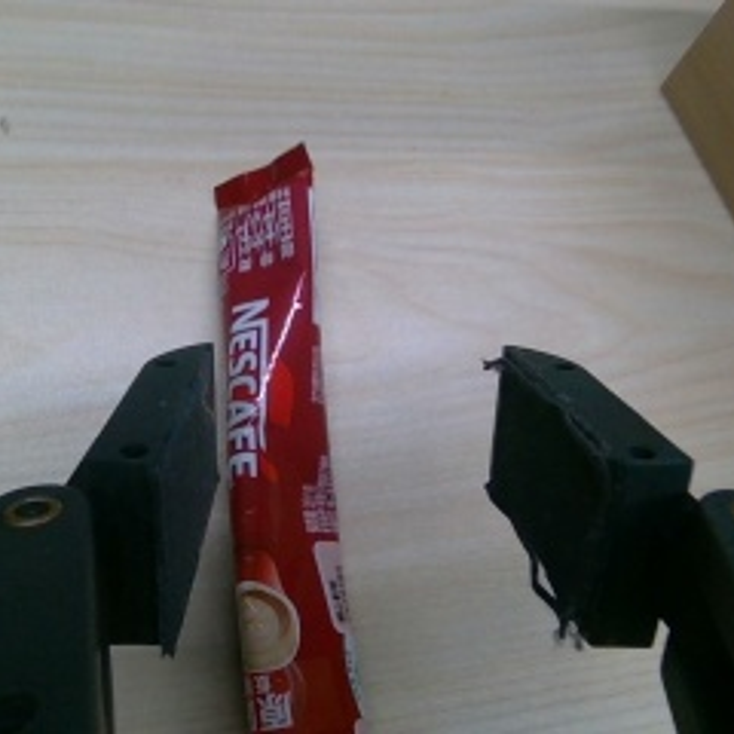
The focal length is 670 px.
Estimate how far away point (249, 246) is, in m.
0.149
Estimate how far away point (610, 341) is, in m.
0.162
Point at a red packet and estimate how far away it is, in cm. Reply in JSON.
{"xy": [292, 600], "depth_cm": 11.0}
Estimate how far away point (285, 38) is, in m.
0.197
